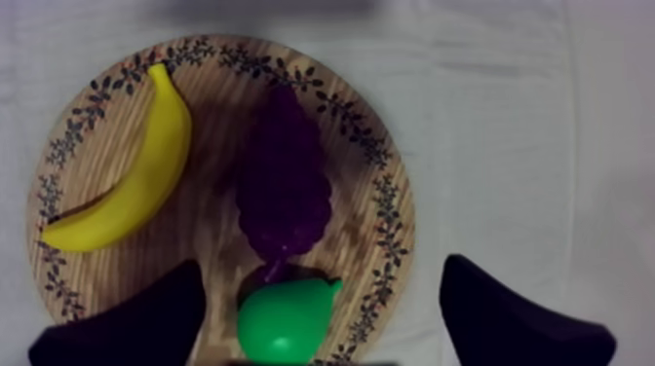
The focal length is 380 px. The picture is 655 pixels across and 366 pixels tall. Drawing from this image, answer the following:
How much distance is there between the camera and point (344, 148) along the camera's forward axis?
0.914 ft

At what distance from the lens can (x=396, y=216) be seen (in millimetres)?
297

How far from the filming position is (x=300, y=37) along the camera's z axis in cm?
26.1

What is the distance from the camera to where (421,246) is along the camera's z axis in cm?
31.7

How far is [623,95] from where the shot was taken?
0.315 metres

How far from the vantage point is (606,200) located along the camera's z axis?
13.89 inches

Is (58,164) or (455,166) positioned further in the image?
(455,166)

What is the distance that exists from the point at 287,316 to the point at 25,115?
24.1 cm

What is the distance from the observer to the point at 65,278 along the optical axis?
22.5 centimetres

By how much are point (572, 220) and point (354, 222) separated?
0.271 meters

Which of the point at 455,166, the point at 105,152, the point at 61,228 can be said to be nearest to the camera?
the point at 61,228

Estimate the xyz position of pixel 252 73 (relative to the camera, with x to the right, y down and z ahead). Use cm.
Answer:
(-5.9, -7.7, 25.1)

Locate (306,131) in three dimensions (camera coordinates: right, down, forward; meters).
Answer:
(-0.020, -0.033, 0.240)

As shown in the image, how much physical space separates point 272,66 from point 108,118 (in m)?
0.122

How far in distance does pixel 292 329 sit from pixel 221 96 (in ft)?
0.538

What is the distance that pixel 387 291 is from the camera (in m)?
0.304

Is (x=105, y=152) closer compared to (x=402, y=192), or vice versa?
(x=105, y=152)
